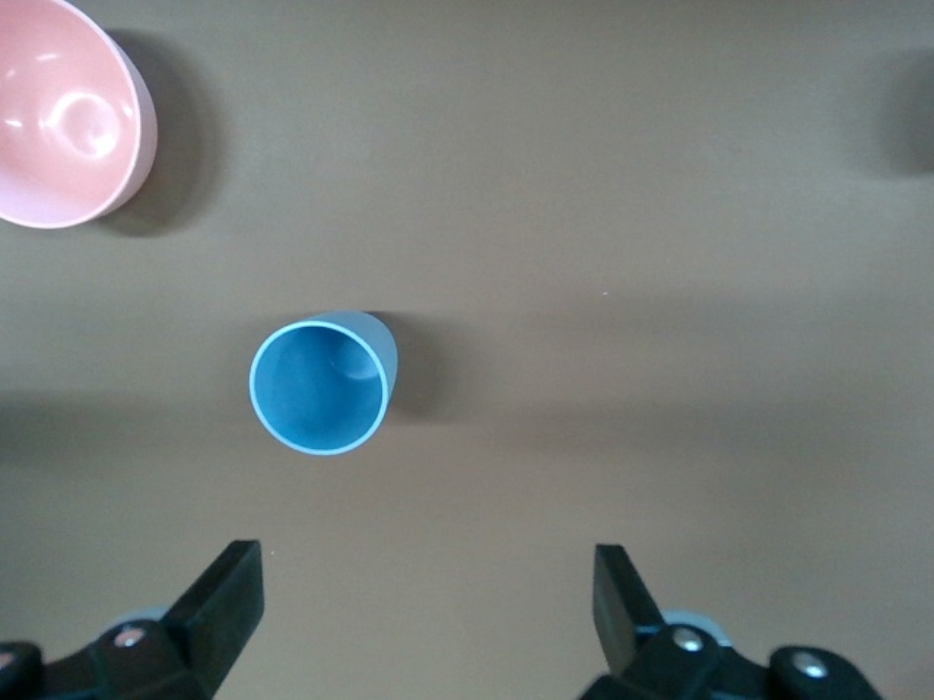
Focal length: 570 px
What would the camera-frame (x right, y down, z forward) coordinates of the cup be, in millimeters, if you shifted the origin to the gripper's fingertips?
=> (-94, -43, 239)
